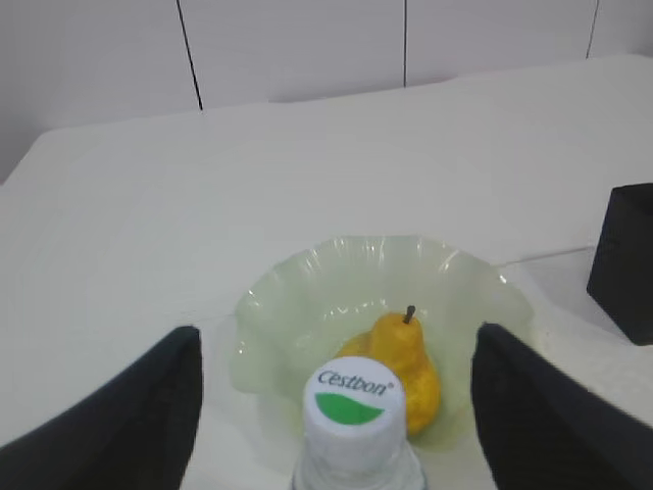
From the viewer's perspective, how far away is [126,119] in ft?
3.088

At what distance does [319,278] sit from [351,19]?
0.653 metres

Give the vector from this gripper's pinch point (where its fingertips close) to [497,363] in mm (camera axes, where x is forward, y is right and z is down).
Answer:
(-17, 33, -4)

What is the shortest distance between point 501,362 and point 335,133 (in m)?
0.741

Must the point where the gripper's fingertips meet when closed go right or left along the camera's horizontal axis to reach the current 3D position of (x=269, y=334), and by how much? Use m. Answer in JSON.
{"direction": "left", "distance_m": 0.046}

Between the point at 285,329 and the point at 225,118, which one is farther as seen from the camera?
the point at 225,118

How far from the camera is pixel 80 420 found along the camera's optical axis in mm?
78

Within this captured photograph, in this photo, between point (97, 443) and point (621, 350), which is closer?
point (97, 443)

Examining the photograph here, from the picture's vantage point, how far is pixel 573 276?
47.3 cm

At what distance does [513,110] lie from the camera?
2.755ft

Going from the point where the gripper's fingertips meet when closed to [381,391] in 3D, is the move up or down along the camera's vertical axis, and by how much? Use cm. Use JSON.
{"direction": "down", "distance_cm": 1.9}

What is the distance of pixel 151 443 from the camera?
0.090 metres

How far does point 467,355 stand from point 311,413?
0.876 ft

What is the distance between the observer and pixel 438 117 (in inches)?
33.06

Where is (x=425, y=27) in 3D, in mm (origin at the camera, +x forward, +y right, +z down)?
(959, 188, -382)

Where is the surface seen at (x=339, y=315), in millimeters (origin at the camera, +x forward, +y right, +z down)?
(434, 10, 76)

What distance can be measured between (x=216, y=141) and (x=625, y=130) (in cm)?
62.4

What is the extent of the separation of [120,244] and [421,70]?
68.9cm

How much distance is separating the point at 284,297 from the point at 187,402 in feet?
0.996

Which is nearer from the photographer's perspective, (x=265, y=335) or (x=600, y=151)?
(x=265, y=335)

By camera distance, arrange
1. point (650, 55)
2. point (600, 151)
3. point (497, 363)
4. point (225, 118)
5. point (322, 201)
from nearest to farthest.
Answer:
point (497, 363)
point (322, 201)
point (600, 151)
point (225, 118)
point (650, 55)

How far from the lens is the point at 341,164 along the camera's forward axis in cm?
71.8

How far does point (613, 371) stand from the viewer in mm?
378

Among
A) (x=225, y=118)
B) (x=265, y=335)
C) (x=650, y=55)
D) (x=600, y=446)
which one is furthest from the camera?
(x=650, y=55)

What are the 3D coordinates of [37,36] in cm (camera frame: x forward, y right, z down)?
(83.6, -47.9, -31.7)

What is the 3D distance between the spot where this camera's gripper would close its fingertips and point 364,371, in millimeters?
46

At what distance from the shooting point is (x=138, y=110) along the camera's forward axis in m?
0.934
